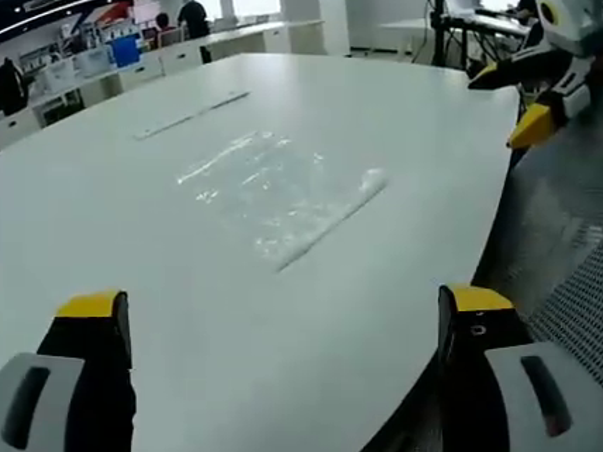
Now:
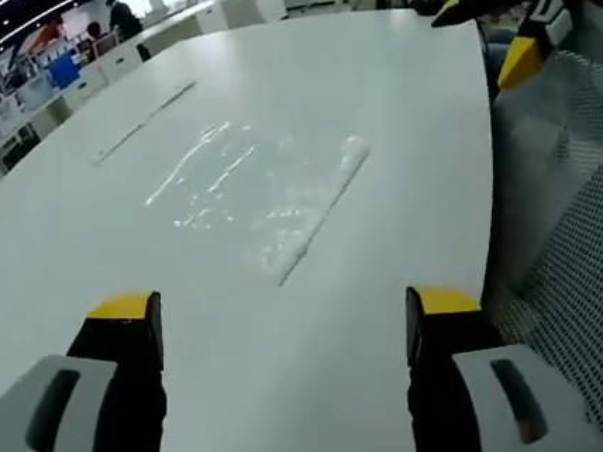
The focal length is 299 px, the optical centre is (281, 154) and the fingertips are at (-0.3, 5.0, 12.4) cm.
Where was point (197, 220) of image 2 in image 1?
[216, 208]
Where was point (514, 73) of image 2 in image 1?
[526, 134]
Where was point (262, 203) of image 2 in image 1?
[280, 205]
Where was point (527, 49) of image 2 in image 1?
[541, 116]
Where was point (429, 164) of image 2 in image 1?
[436, 206]
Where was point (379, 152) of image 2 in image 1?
[396, 187]
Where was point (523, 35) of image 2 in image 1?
[540, 103]
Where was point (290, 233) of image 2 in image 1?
[298, 234]
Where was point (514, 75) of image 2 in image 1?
[526, 135]
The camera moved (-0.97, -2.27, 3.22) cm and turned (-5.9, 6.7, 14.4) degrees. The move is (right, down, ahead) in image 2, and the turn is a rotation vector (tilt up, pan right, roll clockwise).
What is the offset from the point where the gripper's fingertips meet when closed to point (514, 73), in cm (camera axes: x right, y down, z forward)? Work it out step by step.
Match in image 1: (526, 134)
Lens distortion: noticeable, but triangulation still works here
With the camera's turn undone = (526, 134) rotated by (5.9, -6.7, -14.4) degrees = (462, 53)
Disparity in x = 462 − 514 = -52 px
Pixels from centre = 462 − 281 = 181 px
Depth = (focal length × move right − pixels from centre × move ahead) / disparity = (299 × (-0.97) − 181 × 3.22) / (-52) = (-290.03 − 582.82) / (-52) = -872.85 / (-52) = 16.8 cm
Right of the camera ≈ 17.6 cm
Down from the camera ≈ -6.1 cm
Offset = (right, down, depth) − fingertips = (17.6, -6.1, 16.8) − (-0.3, 5.0, 12.4) = (17.9, -11.1, 4.4) cm
If I closed now, would that point be between the fingertips? no
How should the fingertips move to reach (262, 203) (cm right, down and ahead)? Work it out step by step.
Match in image 1: (280, 205)
Lens distortion: small
With the camera's turn undone = (280, 205) rotated by (5.9, -6.7, -14.4) degrees = (254, 177)
Disparity in y = 177 − 203 = -26 px
Pixels from centre = 177 − 154 = 23 px
Depth = (focal length × move down − pixels from centre × move ahead) / disparity = (299 × (-2.27) − 23 × 3.22) / (-26) = (-678.73 − 74.06) / (-26) = -752.79 / (-26) = 29.0 cm
Right of the camera = (x − centre x) × depth / focal length = (262 − 281) × 29.0 / 299 = -1.8 cm
Down from the camera = (y − centre y) × depth / focal length = (203 − 154) × 29.0 / 299 = 4.8 cm
Offset = (right, down, depth) − fingertips = (-1.8, 4.8, 29.0) − (-0.3, 5.0, 12.4) = (-1.5, -0.2, 16.6) cm
If I closed now, would that point be between the fingertips? no
